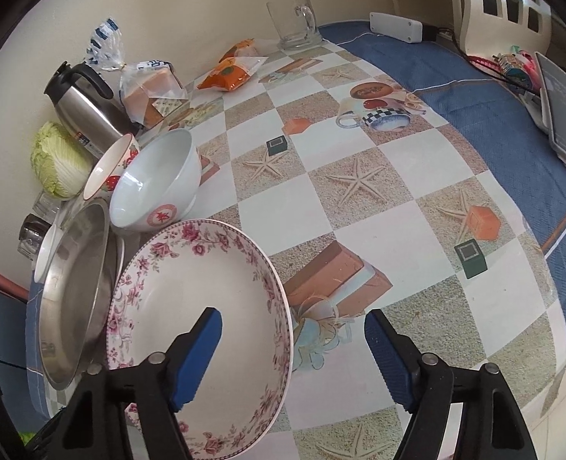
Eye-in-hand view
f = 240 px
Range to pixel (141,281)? 188 millimeters
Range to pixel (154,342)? 165 millimeters
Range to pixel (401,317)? 123 millimeters
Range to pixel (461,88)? 192 millimeters
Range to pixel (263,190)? 205 millimeters
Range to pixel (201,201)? 227 millimeters
